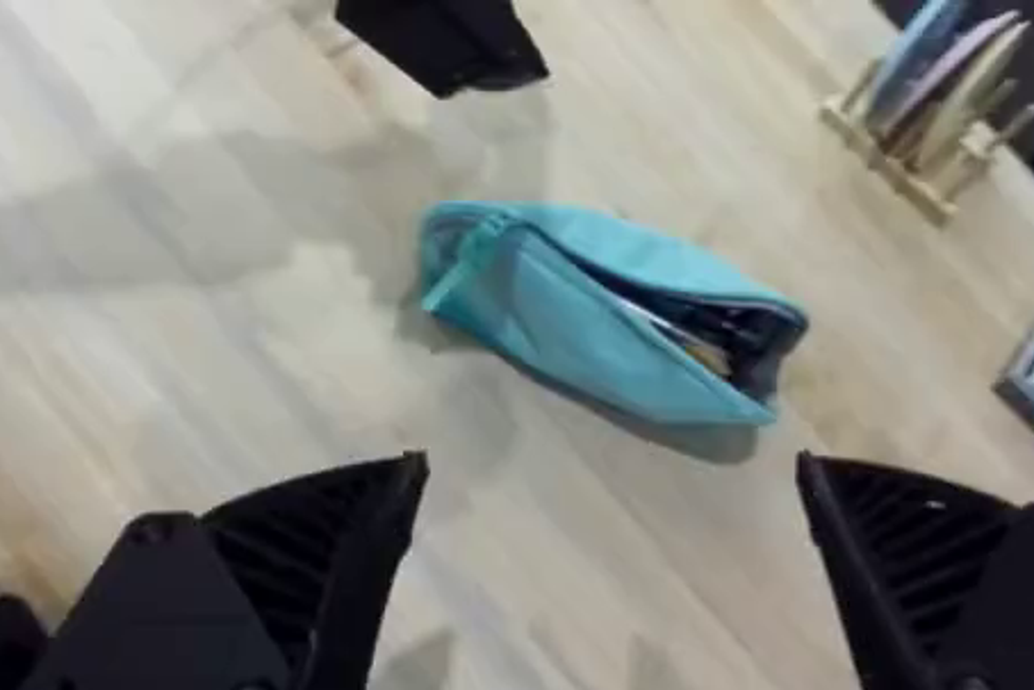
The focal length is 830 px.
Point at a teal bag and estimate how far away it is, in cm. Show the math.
Position in the image: (586, 294)
Edges: (422, 243), (775, 370)
Apparent span = sqrt((775 - 422)**2 + (370 - 243)**2) = 375 px
Real span ~ 22.2 cm
Depth = focal length * real span / apparent span = 830 * 22.2 / 375 = 49.1 cm
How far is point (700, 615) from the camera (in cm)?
49.7
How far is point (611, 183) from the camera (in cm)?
57.3
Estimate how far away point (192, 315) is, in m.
0.478
